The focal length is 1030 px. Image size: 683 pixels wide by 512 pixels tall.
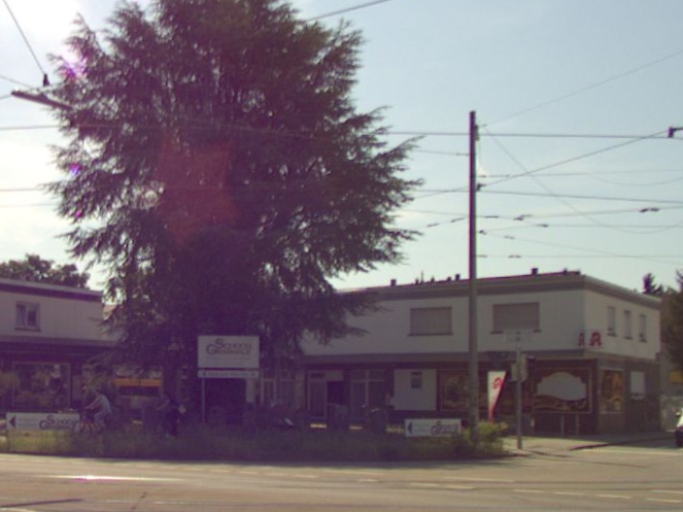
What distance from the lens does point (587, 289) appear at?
50618mm

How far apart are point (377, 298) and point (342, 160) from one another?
574 cm

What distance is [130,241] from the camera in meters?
43.5

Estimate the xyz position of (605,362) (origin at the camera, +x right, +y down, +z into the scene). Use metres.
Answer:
(11.91, 4.98, 52.70)

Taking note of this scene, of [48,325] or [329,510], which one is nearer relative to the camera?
[329,510]

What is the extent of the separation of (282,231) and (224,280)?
3059 millimetres

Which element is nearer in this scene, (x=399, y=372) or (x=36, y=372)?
(x=36, y=372)

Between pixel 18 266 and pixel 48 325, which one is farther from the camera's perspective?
pixel 18 266

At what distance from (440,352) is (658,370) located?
15063 mm

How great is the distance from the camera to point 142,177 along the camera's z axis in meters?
44.7

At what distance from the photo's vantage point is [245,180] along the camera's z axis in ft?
125

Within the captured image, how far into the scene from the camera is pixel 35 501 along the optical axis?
14.7m

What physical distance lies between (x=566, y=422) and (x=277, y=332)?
52.0 ft

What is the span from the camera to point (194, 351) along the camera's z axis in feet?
138

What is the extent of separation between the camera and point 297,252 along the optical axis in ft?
122

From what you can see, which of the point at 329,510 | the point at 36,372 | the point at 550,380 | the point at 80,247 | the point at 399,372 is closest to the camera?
the point at 329,510

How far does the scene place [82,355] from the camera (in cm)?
4527

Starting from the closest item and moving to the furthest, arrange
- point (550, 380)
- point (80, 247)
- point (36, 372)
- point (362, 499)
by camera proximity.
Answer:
point (362, 499) < point (80, 247) < point (36, 372) < point (550, 380)

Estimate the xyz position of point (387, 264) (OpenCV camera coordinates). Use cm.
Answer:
(161, 32, 4084)

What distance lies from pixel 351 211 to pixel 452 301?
15.3m

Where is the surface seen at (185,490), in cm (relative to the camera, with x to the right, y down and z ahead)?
(-258, 388, 1736)

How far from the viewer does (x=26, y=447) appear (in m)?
29.3

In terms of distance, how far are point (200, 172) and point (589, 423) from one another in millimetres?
24188
